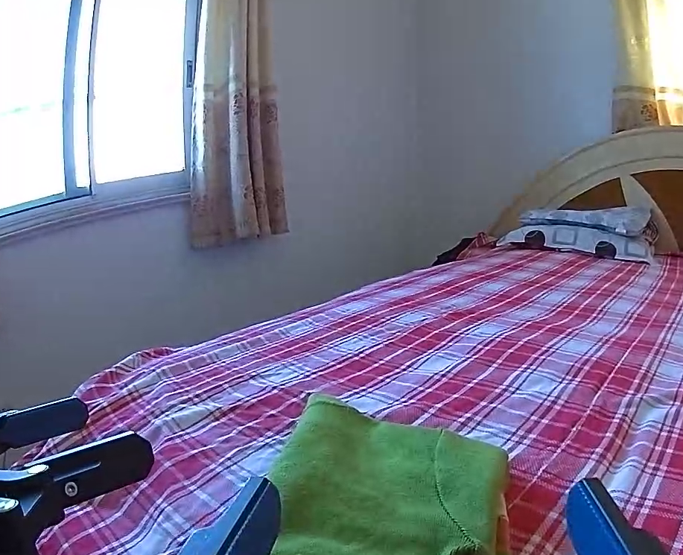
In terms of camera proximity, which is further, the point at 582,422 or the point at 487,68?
the point at 487,68

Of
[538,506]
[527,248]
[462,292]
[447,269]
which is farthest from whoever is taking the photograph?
[527,248]

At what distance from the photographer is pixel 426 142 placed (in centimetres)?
238.6

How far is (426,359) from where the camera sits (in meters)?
0.685

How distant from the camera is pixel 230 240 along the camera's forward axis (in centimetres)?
166.4

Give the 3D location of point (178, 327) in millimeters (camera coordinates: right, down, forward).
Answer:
(-603, 162, 1604)

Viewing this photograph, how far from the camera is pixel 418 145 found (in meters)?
2.429

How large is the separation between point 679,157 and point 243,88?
1676 mm

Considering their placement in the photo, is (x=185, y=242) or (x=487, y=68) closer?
(x=185, y=242)

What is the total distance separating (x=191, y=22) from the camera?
1543 millimetres

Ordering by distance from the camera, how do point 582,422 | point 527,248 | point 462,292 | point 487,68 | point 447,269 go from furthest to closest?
point 487,68
point 527,248
point 447,269
point 462,292
point 582,422

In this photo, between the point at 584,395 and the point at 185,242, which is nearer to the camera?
the point at 584,395

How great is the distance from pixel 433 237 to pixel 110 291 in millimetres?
1648

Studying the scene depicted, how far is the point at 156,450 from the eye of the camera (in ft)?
1.634

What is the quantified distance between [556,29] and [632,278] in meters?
1.374

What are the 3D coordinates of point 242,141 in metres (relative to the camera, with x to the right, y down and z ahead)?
(-0.367, -0.495, 1.587)

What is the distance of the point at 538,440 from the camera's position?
433 mm

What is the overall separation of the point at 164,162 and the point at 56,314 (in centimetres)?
66.8

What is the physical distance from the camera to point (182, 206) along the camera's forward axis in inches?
62.50

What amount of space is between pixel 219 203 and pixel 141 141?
1.299 ft

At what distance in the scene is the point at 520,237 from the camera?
1.634 metres

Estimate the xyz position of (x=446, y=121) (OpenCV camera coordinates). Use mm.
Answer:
(518, -836, 2279)

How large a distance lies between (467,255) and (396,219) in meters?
0.542
